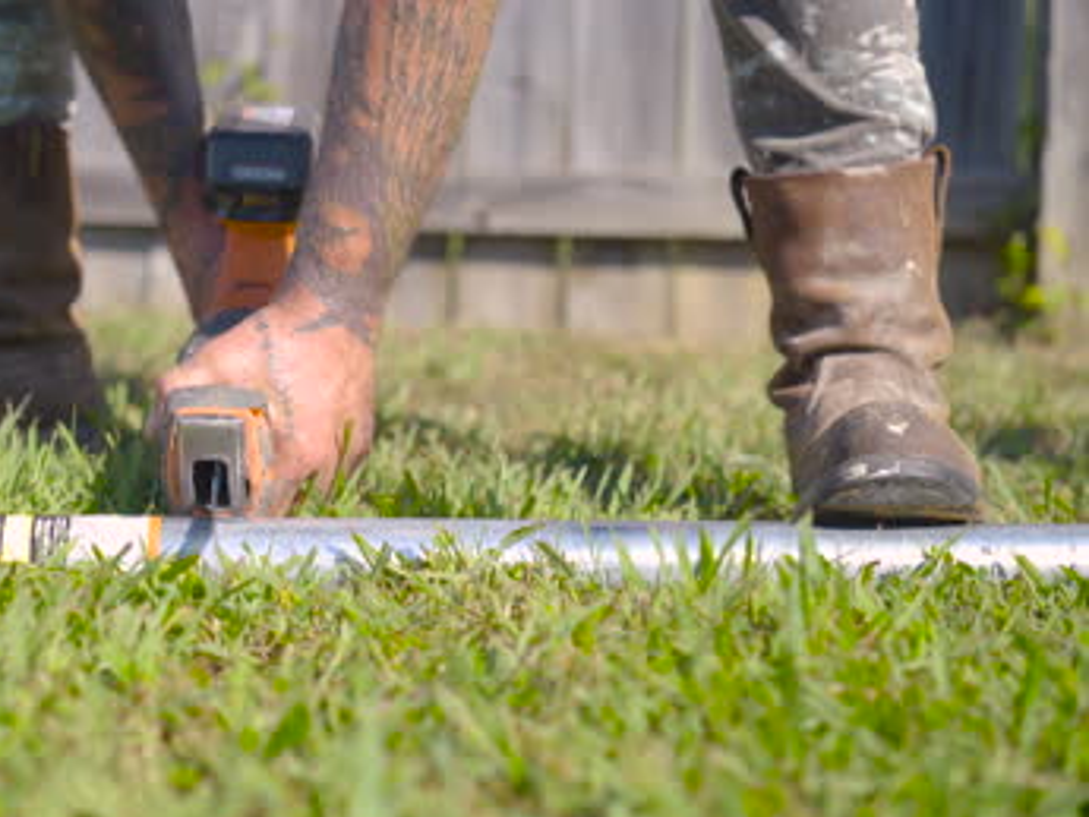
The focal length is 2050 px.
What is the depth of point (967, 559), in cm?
119.7
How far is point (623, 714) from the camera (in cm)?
98.5
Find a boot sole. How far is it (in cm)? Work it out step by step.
Pixel: (894, 493)
Endpoints: (803, 496), (980, 493)
Size in pixels = √((980 - 803)² + (496 - 493)²) = 177 px
Physical size ≈ 10.5 cm
Distance from the camera = focal length × physical size / size in pixels = 2050 × 10.5 / 177 = 121.6 cm
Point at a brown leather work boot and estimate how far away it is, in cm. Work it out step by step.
Pixel: (863, 342)
Endpoints: (834, 171), (894, 522)
Size in pixels = √((894 - 834)² + (522 - 171)²) = 356 px
Physical size ≈ 22.9 cm
Distance from the camera = focal length × physical size / size in pixels = 2050 × 22.9 / 356 = 131.9 cm
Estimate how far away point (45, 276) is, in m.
1.63
